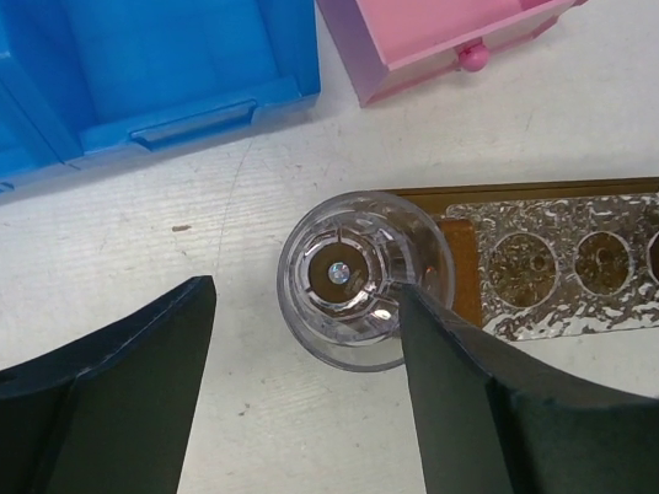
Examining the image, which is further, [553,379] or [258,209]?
[258,209]

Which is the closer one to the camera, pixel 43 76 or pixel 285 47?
pixel 43 76

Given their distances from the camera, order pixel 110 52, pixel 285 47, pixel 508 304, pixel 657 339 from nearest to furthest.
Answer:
pixel 508 304 → pixel 285 47 → pixel 110 52 → pixel 657 339

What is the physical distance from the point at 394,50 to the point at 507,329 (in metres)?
0.207

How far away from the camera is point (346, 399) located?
33.8 cm

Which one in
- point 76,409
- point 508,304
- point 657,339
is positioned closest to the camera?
point 76,409

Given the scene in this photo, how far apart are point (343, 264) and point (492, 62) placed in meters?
0.193

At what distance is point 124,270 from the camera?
31.7 centimetres

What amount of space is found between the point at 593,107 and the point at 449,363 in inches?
13.97

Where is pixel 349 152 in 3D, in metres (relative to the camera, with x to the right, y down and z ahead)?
(0.014, -0.066, 0.340)

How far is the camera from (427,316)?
0.113 meters

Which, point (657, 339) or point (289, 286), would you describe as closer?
point (289, 286)

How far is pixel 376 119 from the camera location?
344mm

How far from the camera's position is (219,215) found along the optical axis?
1.072 feet

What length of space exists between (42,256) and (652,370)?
17.66 inches

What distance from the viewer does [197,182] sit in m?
0.325

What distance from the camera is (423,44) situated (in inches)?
13.54

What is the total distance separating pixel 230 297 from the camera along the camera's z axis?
0.327 m

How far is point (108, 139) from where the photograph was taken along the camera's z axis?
0.865 ft

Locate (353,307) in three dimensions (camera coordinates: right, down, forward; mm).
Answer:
(15, 38, 302)

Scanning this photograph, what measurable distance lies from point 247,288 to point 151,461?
0.755ft

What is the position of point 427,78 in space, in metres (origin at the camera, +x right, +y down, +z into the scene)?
(0.069, -0.119, 0.339)

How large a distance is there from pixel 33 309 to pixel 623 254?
1.176 feet
